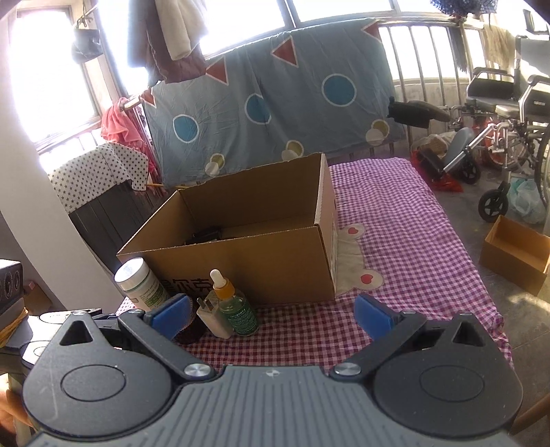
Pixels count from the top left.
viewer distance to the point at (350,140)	147.7 cm
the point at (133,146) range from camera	166.7 cm
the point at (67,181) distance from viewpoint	86.6 cm
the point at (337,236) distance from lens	37.4 cm
